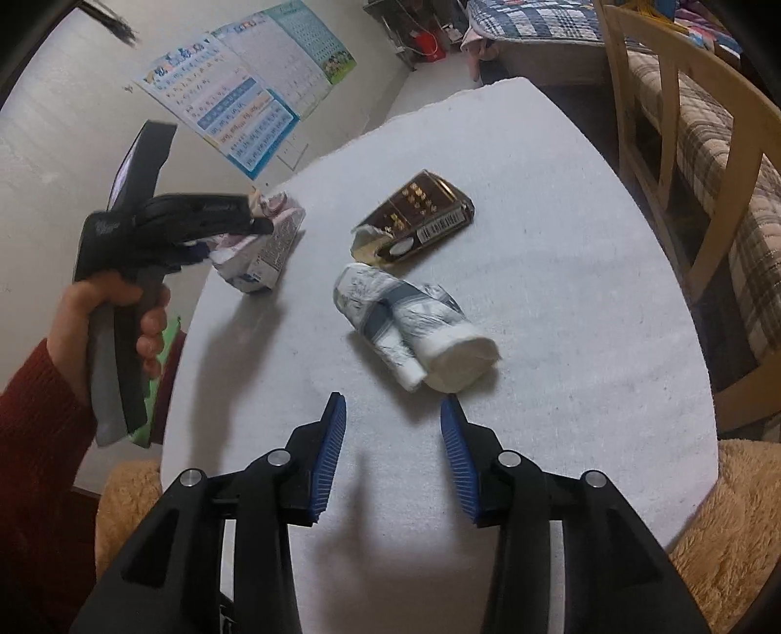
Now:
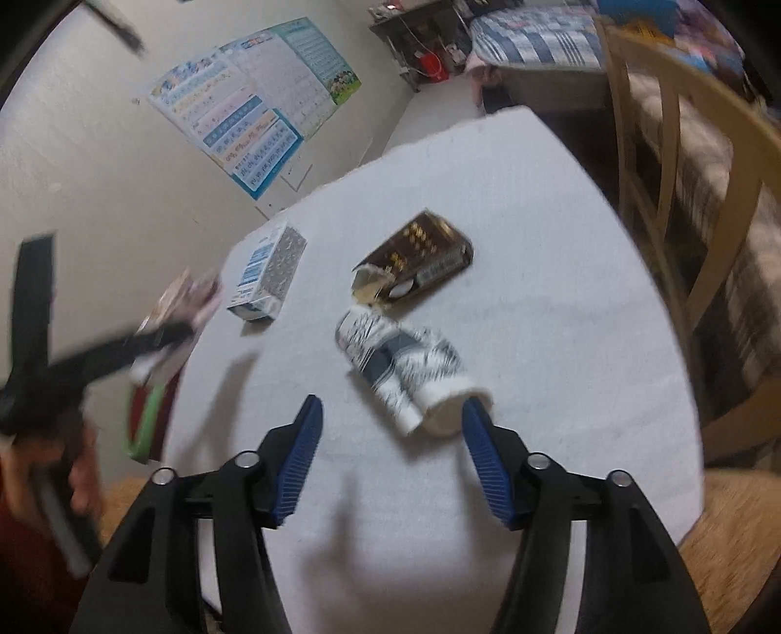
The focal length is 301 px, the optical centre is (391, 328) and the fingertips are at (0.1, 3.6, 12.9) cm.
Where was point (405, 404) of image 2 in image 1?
[407, 358]
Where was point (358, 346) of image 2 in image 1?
[357, 302]
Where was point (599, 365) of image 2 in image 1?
[606, 318]
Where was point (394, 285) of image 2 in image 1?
[394, 243]
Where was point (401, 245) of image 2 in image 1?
[400, 205]
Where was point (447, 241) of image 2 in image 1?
[448, 199]
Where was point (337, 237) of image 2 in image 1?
[334, 205]
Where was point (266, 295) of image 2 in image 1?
[264, 266]
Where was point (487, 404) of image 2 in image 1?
[492, 359]
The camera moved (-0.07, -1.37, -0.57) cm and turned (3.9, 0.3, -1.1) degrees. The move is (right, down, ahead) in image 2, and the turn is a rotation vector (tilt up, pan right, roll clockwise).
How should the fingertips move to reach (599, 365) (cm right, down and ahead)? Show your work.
Match in image 1: (606, 318)
Lens distortion: too large to triangulate
Depth by eye ~ 12.7 cm
Right of the camera ~ 10.7 cm
Down from the camera ~ 1.9 cm
From the fingertips = (right, down, depth) - fingertips = (10.7, 1.9, 12.7) - (0.1, 3.6, 12.9) = (10.6, -1.7, -0.2) cm
Between the fingers? no
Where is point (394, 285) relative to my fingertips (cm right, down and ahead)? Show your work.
Match in image 1: (394, 243)
Lens distortion: too large to triangulate
Depth by eye ~ 20.1 cm
Right of the camera = (x - centre x) * depth / focal length = (394 - 391) * 20.1 / 301 = 0.2 cm
Down from the camera = (y - centre y) * depth / focal length = (285 - 328) * 20.1 / 301 = -2.9 cm
From the fingertips = (right, down, depth) - fingertips = (0.2, -2.9, 20.1) - (0.1, 3.6, 12.9) = (0.1, -6.5, 7.2) cm
Between the fingers? no
